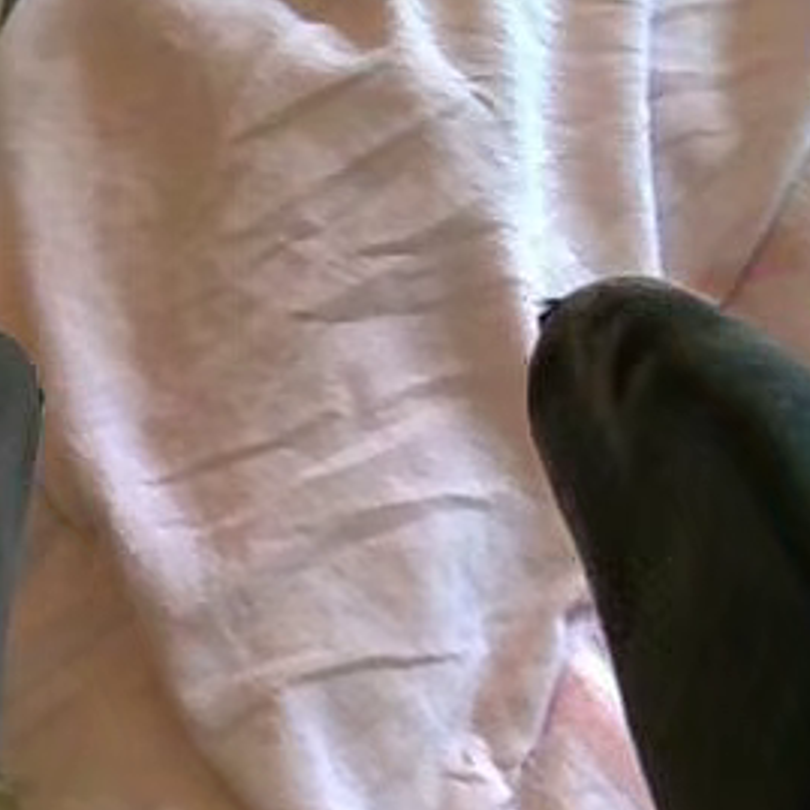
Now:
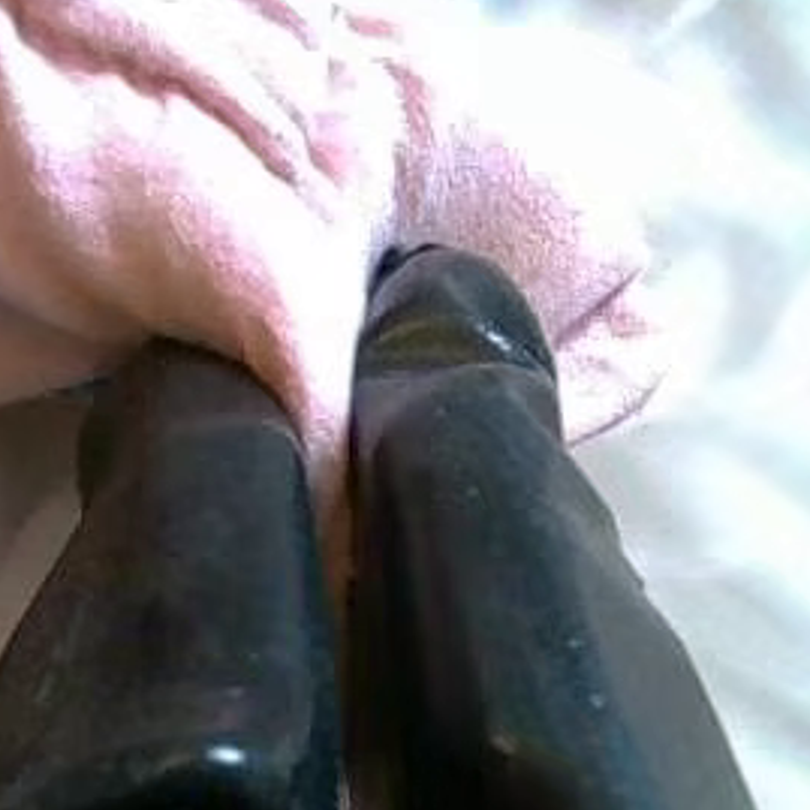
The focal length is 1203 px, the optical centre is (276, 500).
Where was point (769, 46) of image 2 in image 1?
out of view
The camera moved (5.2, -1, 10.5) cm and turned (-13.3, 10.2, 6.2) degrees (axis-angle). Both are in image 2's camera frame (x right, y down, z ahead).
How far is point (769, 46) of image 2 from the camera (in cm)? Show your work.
Same point in image 1: out of view, so can't triangulate
Depth by eye ≈ 20.1 cm
